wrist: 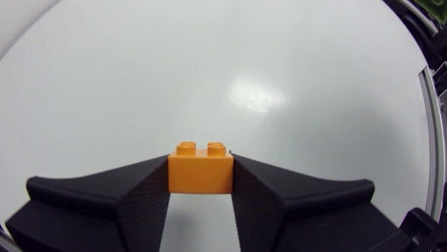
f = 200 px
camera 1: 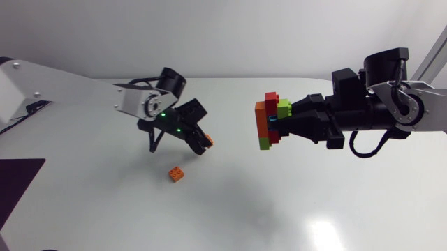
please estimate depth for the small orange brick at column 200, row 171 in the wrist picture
Somewhere near 9.7 cm.

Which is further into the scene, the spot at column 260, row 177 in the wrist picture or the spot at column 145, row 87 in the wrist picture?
The spot at column 145, row 87 in the wrist picture is more distant.

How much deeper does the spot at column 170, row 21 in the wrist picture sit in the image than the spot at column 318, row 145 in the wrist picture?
Depth difference is 6.2 cm.

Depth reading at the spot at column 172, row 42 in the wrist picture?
Its depth is about 24.0 cm.

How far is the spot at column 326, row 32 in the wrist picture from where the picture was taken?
It's 28.4 cm away.

